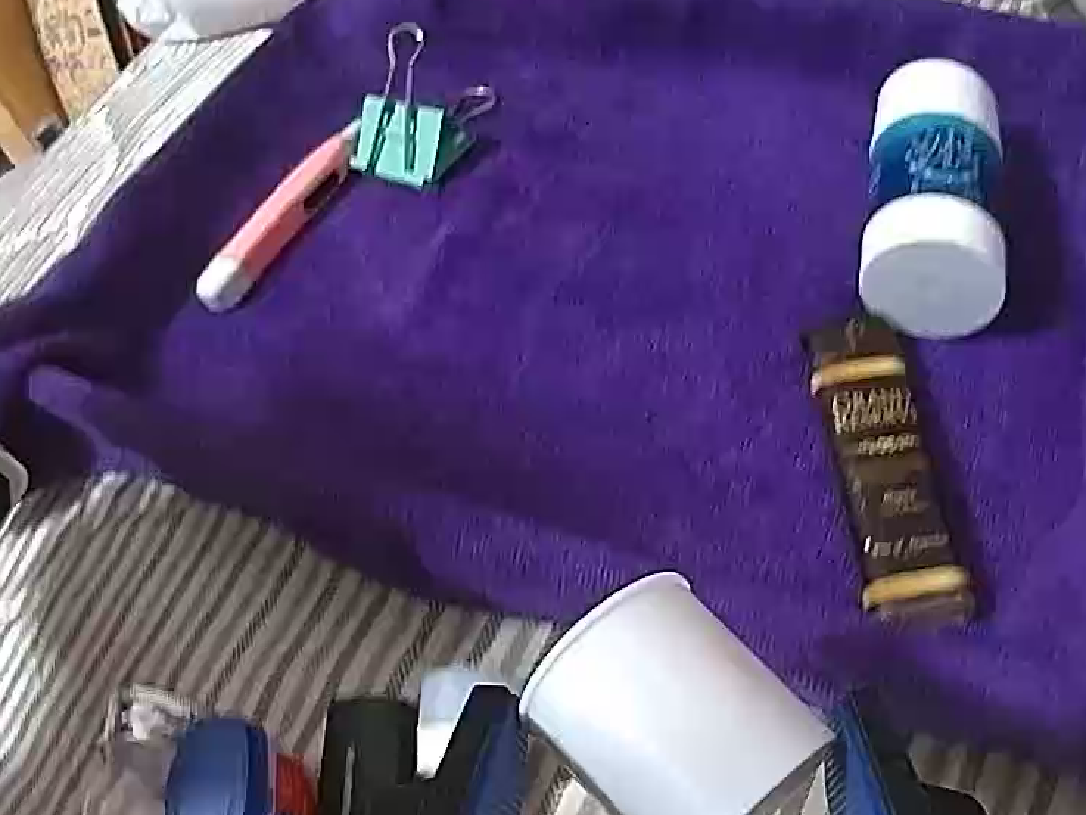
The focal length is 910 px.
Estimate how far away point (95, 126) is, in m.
0.394
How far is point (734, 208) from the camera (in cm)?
25.8
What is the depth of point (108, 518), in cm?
24.8
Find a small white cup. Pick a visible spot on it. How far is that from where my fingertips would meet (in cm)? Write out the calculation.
Where the fingertips would meet: at (683, 732), depth ≈ 12.9 cm
Small white cup: at (669, 719), depth ≈ 10.4 cm
Forward = object depth - fingertip depth = 10.4 - 12.9 = -2.5 cm
Right of the fingertips ≈ -0.2 cm
Down from the fingertips ≈ -0.9 cm
Total distance = √(forward² + right² + down²) = √((-2.5)² + (-0.2)² + (-0.9)²) = 2.7 cm
